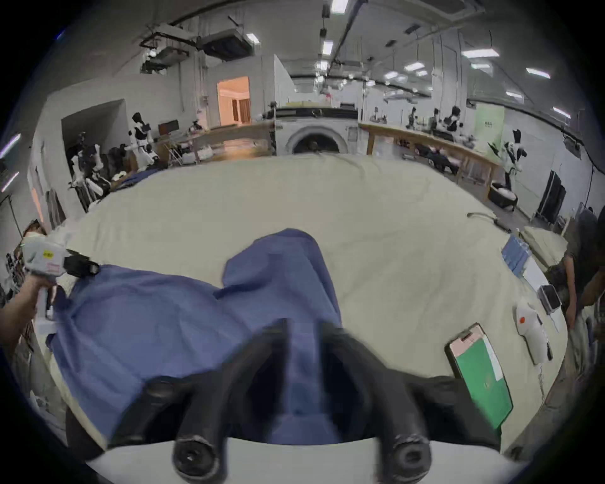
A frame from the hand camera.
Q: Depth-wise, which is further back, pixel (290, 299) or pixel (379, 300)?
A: pixel (379, 300)
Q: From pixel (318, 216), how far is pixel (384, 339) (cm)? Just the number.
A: 25.7
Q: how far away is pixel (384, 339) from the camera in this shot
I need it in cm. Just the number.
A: 16.7
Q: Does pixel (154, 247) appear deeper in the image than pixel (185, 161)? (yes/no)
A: no
